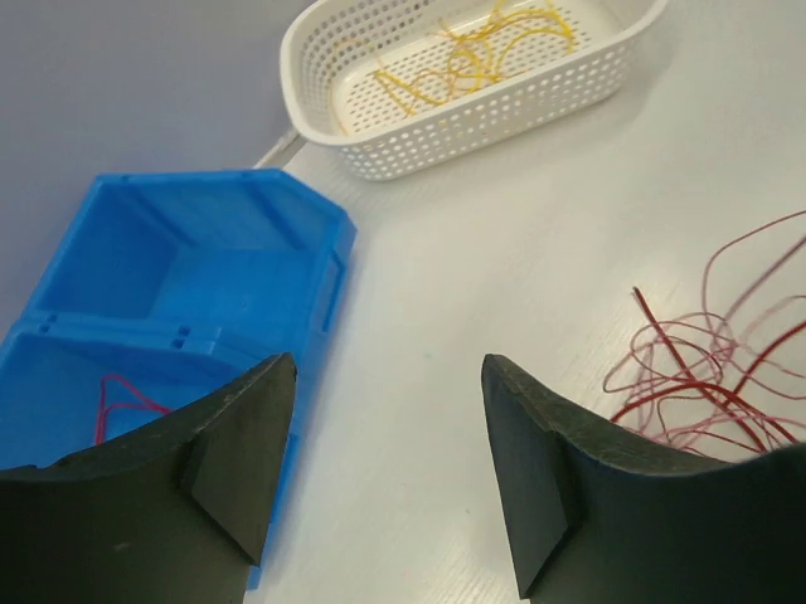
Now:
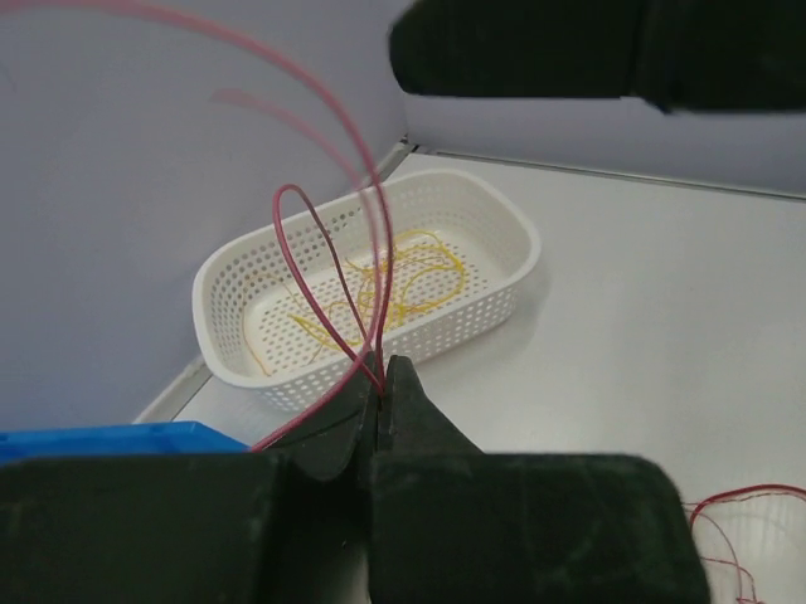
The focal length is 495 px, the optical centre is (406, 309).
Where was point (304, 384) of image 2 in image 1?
[385, 148]
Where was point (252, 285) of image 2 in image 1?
[341, 54]
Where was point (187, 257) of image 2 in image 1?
[273, 16]
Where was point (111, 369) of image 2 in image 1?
[209, 131]
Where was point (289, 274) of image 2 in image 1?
[380, 44]
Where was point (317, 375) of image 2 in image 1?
[399, 138]
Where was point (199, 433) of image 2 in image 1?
[283, 181]
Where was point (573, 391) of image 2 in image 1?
[675, 175]
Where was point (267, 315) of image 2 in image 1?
[356, 88]
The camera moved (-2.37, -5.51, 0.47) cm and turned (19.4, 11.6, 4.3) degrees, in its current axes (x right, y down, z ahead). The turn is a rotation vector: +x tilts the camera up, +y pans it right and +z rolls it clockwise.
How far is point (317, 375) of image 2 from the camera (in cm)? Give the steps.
In image 1: (399, 138)
Lens distortion: small
Corrected for the turn = (399, 138) rotated by (-19.4, -11.6, -4.3) degrees = (293, 315)
Shift in y = 315 - 375 = -60 px
Pixels from centre = 315 - 309 = 6 px
Depth = (focal length * move down - pixels from centre * move ahead) / shift = (495 * (-5.51) - 6 * 0.47) / (-60) = (-2727.45 - 2.82) / (-60) = -2730.27 / (-60) = 45.5 cm
